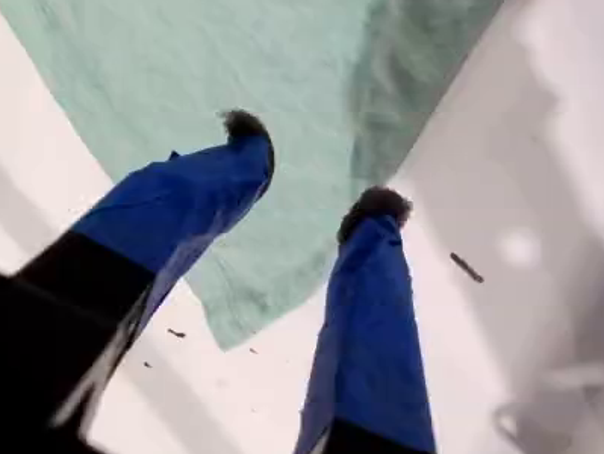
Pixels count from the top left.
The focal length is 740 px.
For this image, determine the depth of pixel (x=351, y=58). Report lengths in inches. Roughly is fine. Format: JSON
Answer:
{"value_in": 10}
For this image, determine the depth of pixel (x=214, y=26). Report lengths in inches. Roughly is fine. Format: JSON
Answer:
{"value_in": 11}
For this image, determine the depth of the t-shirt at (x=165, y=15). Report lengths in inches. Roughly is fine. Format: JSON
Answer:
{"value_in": 12}
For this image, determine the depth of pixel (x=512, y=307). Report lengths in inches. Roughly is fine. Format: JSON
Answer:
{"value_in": 10}
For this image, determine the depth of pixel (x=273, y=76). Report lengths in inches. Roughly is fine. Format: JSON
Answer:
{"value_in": 11}
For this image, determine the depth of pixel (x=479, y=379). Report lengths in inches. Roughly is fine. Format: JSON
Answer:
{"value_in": 11}
